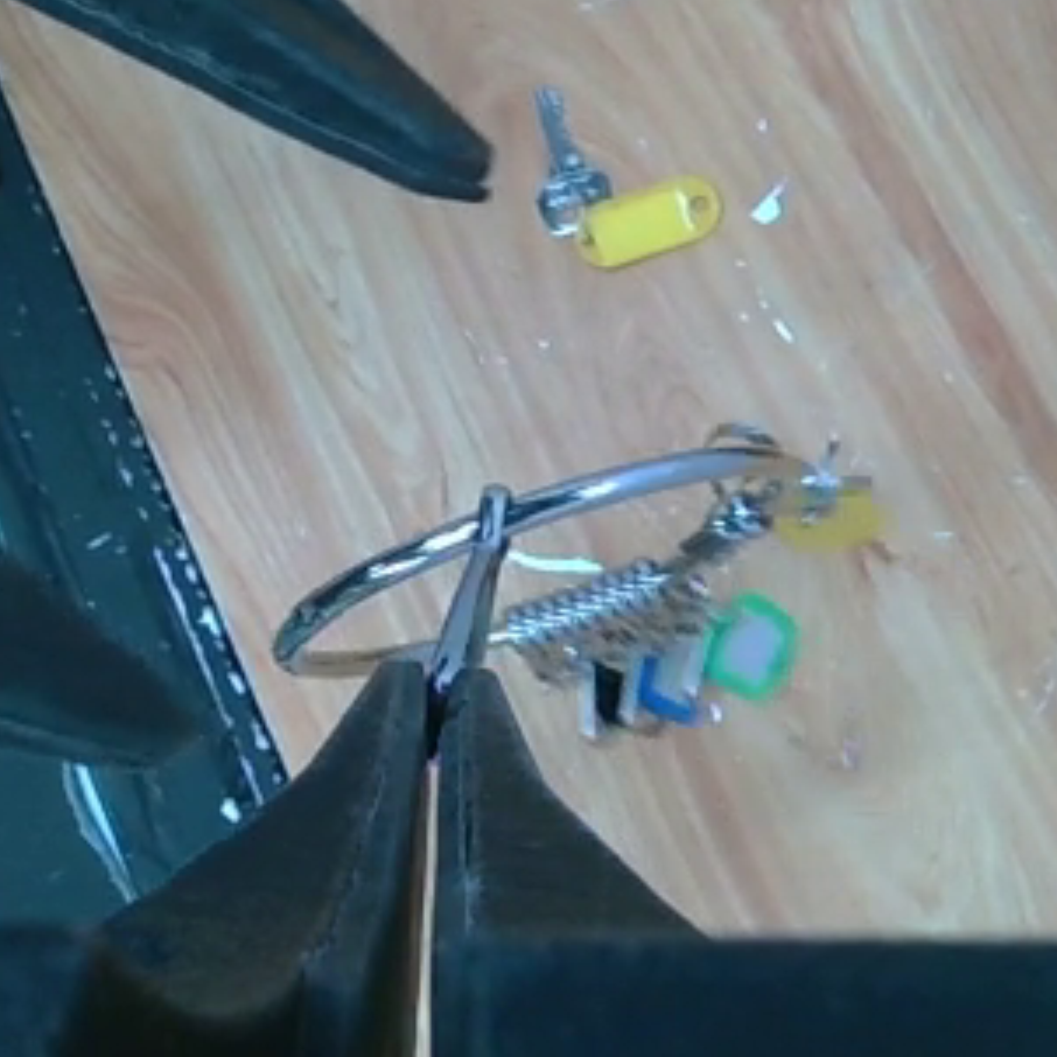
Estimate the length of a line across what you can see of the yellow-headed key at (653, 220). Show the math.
Physical size ≈ 4.7 cm
Endpoints: (583, 244), (719, 198)
Size in pixels = √((719 − 583)² + (244 − 198)²) = 144 px
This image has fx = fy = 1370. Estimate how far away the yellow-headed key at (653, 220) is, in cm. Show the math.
Depth = focal length × physical size / size in pixels = 1370 × 4.7 / 144 = 44.7 cm
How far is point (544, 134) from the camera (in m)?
0.466
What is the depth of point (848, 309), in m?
0.442
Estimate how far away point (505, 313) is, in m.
0.462
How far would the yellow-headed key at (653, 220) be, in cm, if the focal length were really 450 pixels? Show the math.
Depth = focal length × physical size / size in pixels = 450 × 4.7 / 144 = 14.7 cm
